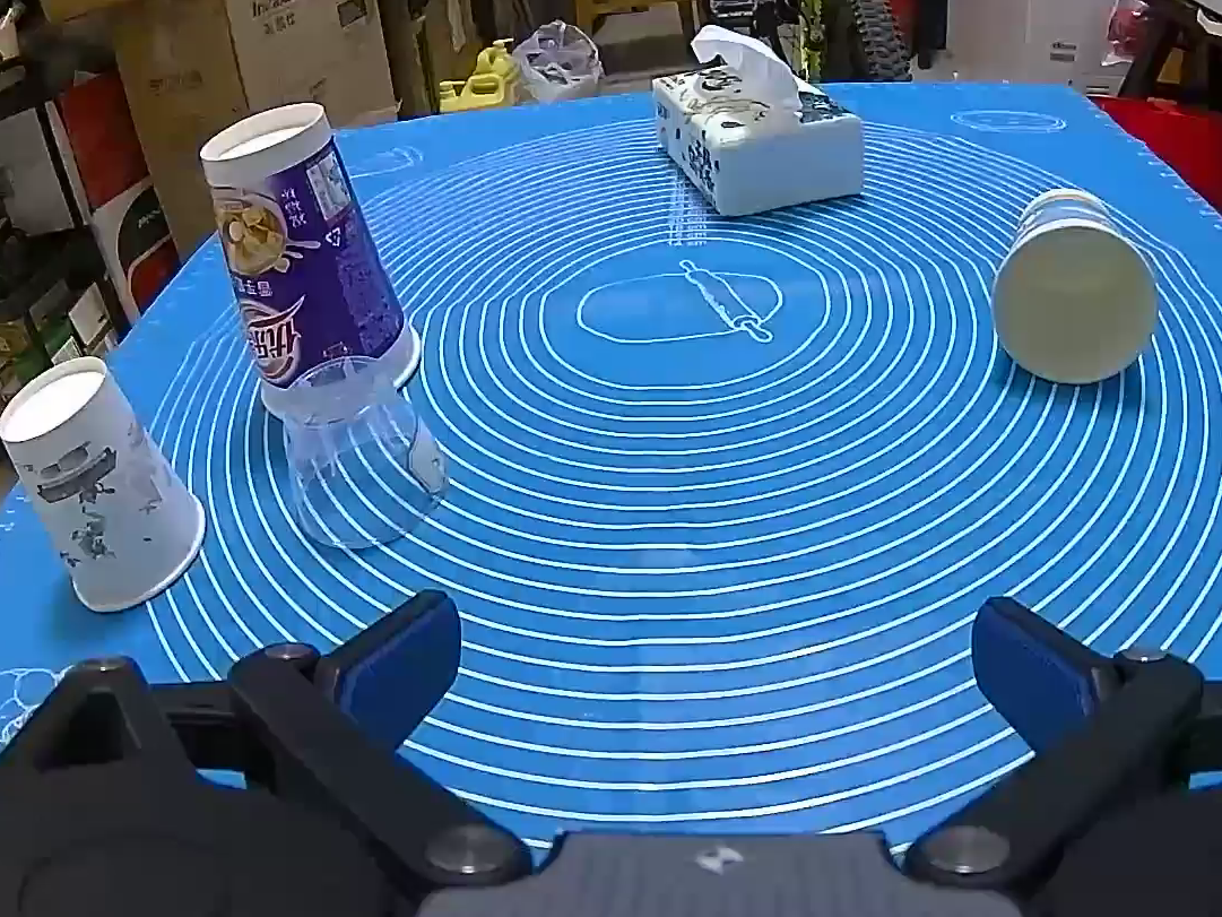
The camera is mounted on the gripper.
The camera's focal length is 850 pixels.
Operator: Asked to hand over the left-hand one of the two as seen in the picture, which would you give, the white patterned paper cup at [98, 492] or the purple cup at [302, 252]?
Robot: The white patterned paper cup.
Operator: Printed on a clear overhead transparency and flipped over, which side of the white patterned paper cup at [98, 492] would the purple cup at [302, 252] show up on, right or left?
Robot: Left.
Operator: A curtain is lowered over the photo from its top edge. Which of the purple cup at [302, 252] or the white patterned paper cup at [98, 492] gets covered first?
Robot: The purple cup.
